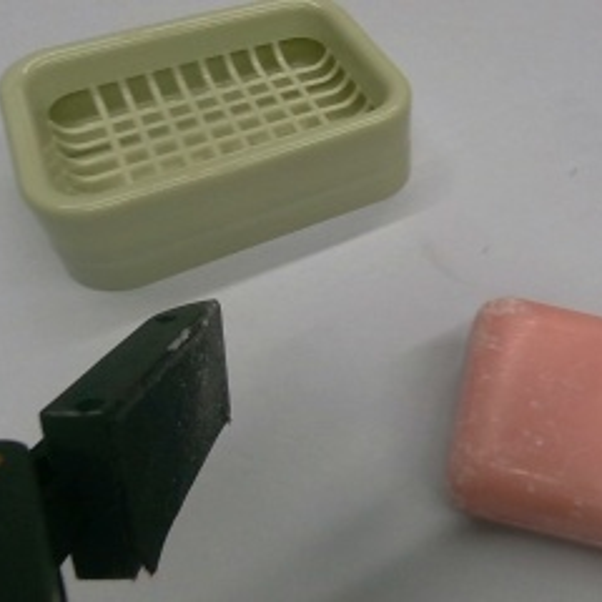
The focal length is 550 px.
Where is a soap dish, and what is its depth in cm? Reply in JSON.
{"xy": [209, 129], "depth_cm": 18.8}
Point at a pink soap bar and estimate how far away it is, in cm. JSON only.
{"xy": [565, 470], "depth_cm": 11.7}
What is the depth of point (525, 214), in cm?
19.4
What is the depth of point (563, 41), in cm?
25.8
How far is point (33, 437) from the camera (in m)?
0.14
